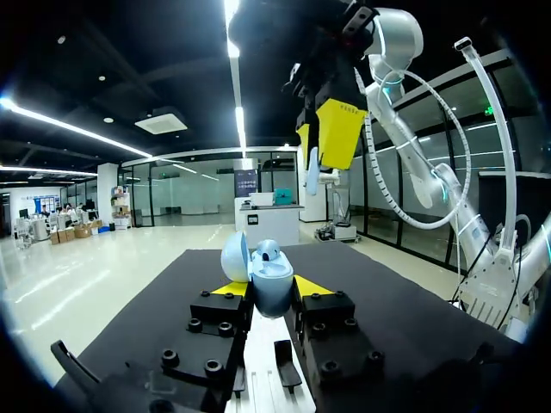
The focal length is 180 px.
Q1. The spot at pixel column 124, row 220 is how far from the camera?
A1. It's about 405.1 centimeters away.

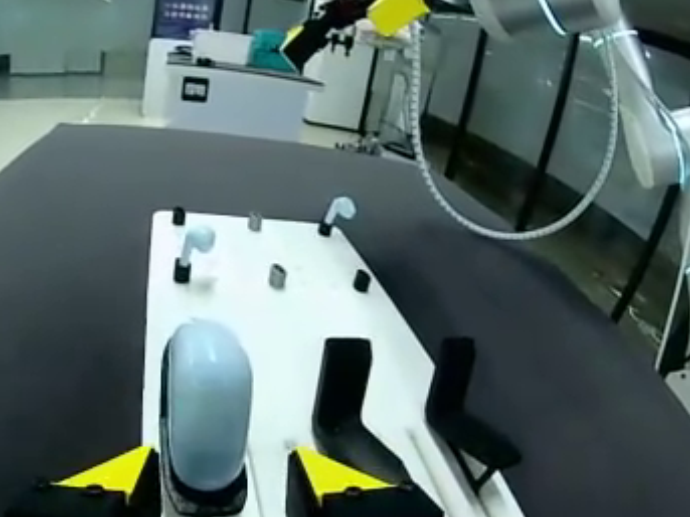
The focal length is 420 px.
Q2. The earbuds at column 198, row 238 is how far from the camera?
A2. It's about 22.9 centimeters away.

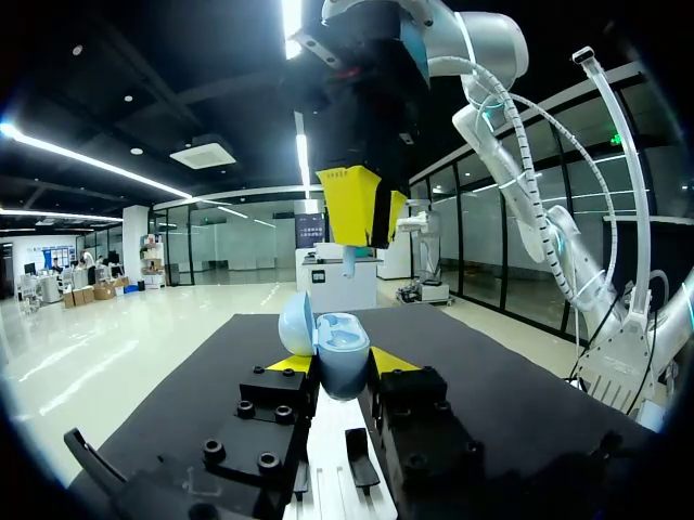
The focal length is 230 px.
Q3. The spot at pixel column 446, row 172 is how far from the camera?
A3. It's about 365.2 centimeters away.

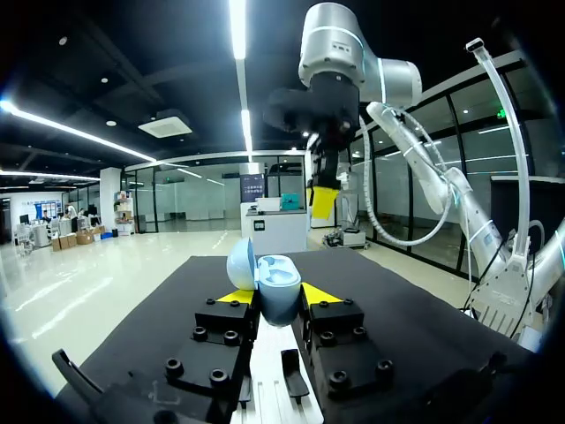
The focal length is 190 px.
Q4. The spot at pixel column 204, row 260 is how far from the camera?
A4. It's about 68.1 centimeters away.

